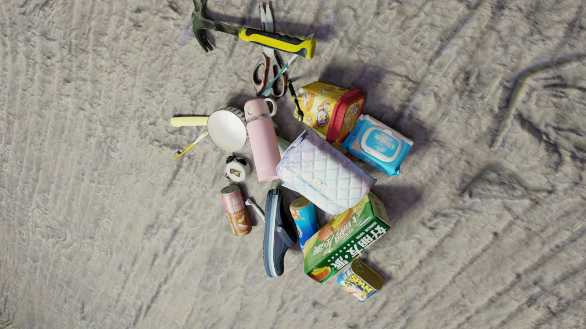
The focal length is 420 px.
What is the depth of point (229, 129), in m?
1.052
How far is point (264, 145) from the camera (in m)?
0.985
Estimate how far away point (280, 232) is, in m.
1.111
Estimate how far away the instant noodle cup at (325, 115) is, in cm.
93.9
